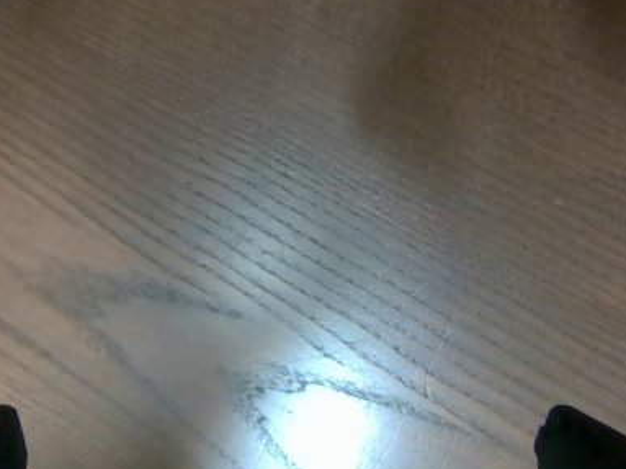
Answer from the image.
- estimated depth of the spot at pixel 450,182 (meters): 0.200
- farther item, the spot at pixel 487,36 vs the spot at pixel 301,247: spot at pixel 301,247
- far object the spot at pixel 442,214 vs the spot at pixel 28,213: spot at pixel 28,213
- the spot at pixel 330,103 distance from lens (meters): 0.202
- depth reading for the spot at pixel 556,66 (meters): 0.184
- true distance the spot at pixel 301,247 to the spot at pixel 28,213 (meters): 0.132
